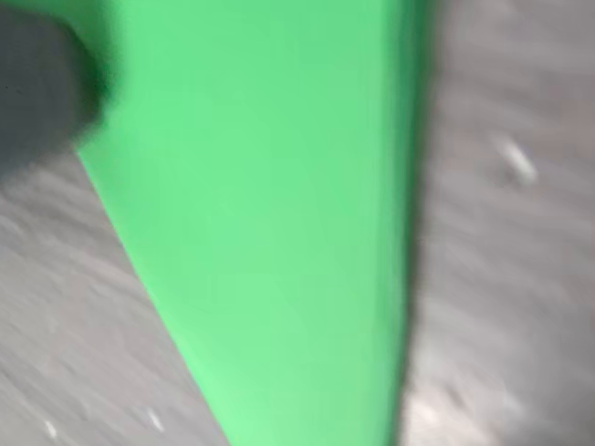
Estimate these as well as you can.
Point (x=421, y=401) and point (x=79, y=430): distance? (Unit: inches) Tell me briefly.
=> approx 3.0 inches
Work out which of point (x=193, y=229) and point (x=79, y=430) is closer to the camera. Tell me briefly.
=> Point (x=193, y=229), I think.
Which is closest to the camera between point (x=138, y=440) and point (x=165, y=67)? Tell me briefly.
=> Should be point (x=165, y=67).
